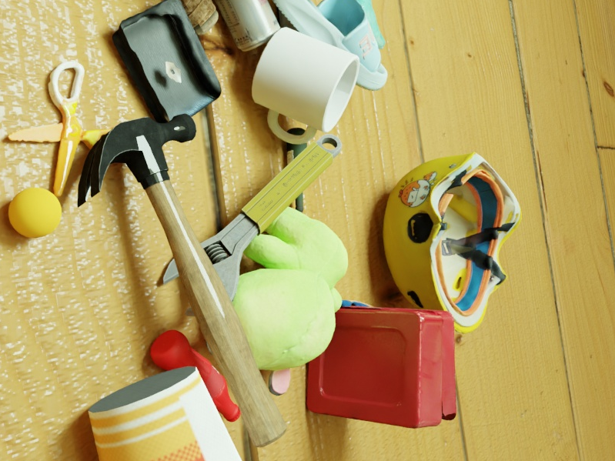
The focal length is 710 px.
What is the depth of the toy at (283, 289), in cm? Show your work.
Edges: (314, 219), (270, 390)
Actual size ≈ 18.7 cm
Size in pixels = √((314 - 270)² + (390 - 219)²) = 177 px
Distance = focal length · actual size / size in pixels = 710 · 18.7 / 177 = 75.0 cm
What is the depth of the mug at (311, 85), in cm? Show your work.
Edges: (320, 40), (281, 139)
Actual size ≈ 12.0 cm
Size in pixels = √((320 - 281)² + (139 - 40)²) = 106 px
Distance = focal length · actual size / size in pixels = 710 · 12.0 / 106 = 80.4 cm
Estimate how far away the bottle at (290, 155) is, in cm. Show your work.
Edges: (296, 127), (296, 209)
Actual size ≈ 9.8 cm
Size in pixels = 209 - 127 = 82 px
Distance = focal length · actual size / size in pixels = 710 · 9.8 / 82 = 84.9 cm
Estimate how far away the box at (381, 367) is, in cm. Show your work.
Edges: (307, 367), (455, 367)
Actual size ≈ 16.8 cm
Size in pixels = 455 - 307 = 148 px
Distance = focal length · actual size / size in pixels = 710 · 16.8 / 148 = 80.6 cm
